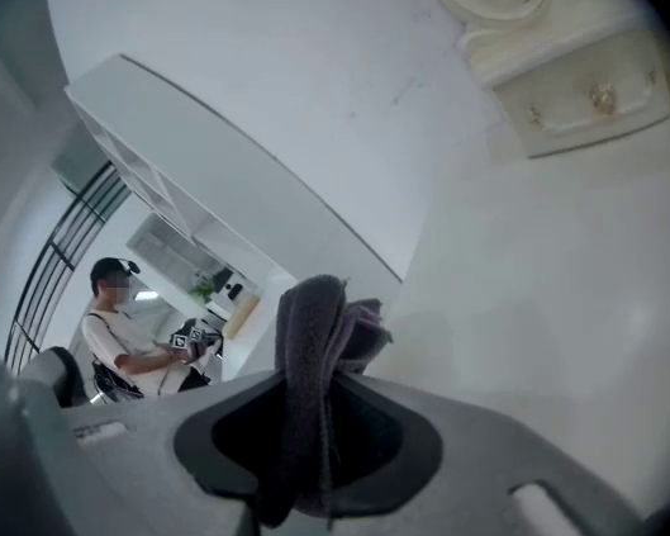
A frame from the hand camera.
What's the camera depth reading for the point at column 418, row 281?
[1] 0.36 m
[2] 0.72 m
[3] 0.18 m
3
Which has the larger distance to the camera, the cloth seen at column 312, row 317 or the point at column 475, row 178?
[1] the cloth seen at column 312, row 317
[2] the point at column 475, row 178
2
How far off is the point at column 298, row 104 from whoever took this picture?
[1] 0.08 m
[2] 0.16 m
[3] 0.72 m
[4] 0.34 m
4
